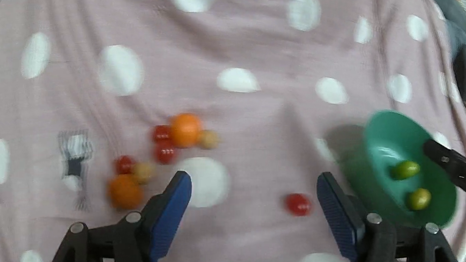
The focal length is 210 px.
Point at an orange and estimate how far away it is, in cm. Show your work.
Location: (185, 125)
Endpoints: (186, 113), (186, 147)
Size in the image = 147 − 113 = 34 px
Real size ≈ 4.4 cm
Distance = focal length × real size / size in the image = 210 × 4.4 / 34 = 27.2 cm
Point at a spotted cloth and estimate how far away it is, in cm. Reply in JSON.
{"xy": [245, 10], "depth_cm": 30.3}
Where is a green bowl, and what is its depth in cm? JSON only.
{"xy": [394, 138], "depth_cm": 32.2}
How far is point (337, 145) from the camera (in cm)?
32.6
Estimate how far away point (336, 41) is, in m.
0.42
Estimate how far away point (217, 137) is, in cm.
28.3
